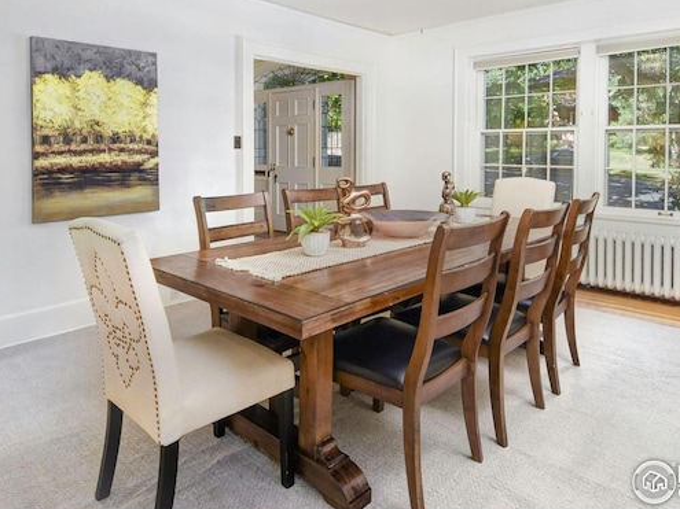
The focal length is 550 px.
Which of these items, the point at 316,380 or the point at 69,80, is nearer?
the point at 316,380

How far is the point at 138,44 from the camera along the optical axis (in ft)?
12.4

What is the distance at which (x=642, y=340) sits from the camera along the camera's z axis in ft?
10.8

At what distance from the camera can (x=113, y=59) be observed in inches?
143

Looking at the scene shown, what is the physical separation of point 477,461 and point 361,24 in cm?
438

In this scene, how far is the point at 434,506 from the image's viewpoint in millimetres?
1788

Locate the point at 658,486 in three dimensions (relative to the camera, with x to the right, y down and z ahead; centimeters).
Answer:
(111, 81, 188)

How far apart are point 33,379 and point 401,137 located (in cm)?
417

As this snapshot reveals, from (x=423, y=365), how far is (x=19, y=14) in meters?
3.19

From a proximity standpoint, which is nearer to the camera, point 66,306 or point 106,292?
point 106,292

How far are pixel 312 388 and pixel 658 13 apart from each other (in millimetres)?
3999

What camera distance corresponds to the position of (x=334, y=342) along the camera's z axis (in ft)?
6.64

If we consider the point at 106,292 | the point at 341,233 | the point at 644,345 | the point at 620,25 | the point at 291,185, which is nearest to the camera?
the point at 106,292

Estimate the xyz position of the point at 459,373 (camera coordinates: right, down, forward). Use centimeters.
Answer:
(43, 42, 194)

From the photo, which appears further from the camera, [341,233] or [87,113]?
[87,113]

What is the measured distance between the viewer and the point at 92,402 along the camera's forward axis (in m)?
2.59

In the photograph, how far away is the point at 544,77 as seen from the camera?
477 cm

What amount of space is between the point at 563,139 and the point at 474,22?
141 cm

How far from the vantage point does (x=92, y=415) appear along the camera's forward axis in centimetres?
247

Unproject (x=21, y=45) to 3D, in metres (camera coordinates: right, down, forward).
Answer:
(-1.89, -1.24, 3.28)

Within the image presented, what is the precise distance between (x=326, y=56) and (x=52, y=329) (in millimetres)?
3230

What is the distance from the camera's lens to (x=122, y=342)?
64.0 inches

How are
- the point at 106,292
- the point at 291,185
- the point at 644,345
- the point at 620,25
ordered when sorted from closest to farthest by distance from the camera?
the point at 106,292
the point at 644,345
the point at 620,25
the point at 291,185
